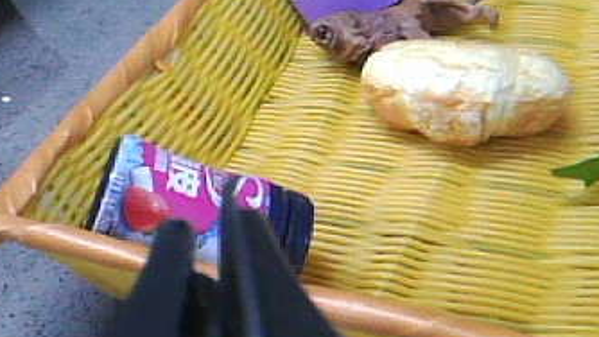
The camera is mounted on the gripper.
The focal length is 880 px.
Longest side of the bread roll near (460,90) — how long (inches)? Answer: I'd put the bread roll near (460,90) at 3.7 inches.
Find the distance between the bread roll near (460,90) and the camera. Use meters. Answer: I'd say 0.400 meters.
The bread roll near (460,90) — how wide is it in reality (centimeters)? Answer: Somewhere near 4.9 centimeters.
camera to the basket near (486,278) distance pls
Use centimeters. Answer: Approximately 35.3 centimeters.
